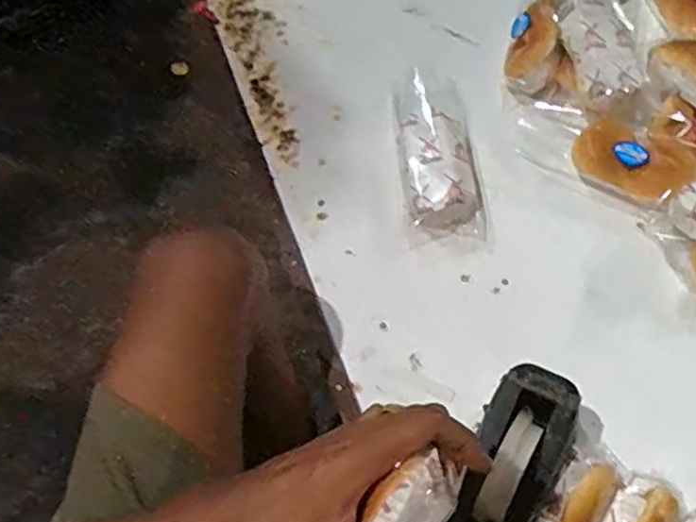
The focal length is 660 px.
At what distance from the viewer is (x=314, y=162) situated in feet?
2.587

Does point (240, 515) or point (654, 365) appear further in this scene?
point (654, 365)

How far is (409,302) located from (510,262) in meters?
0.118

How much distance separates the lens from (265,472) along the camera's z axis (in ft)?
1.167

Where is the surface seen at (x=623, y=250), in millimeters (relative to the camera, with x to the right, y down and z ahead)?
(294, -12, 666)

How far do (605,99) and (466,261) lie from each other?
0.235m

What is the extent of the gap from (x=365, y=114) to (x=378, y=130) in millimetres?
32

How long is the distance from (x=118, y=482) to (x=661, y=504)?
40.8cm

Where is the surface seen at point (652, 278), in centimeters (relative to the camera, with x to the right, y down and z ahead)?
(31.6, 1.8, 64.3)

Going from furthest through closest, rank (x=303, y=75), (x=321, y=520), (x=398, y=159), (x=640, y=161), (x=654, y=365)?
(x=303, y=75), (x=398, y=159), (x=640, y=161), (x=654, y=365), (x=321, y=520)

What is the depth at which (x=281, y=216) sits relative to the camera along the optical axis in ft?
2.489

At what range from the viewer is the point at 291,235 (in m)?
0.749

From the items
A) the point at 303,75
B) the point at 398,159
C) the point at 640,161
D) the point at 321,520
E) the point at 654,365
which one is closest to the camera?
the point at 321,520

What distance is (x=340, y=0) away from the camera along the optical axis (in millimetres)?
917

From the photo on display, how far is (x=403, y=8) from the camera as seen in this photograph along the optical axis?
2.868ft

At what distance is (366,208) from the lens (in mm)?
748

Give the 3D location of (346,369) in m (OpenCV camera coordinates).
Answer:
(0.000, 0.110, 0.666)

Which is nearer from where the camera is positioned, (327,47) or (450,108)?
(450,108)

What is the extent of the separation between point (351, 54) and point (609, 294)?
1.455ft

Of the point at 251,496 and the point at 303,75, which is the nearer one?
the point at 251,496

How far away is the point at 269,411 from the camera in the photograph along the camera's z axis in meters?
0.589

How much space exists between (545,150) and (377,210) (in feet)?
0.693

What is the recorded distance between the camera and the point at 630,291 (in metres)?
0.642
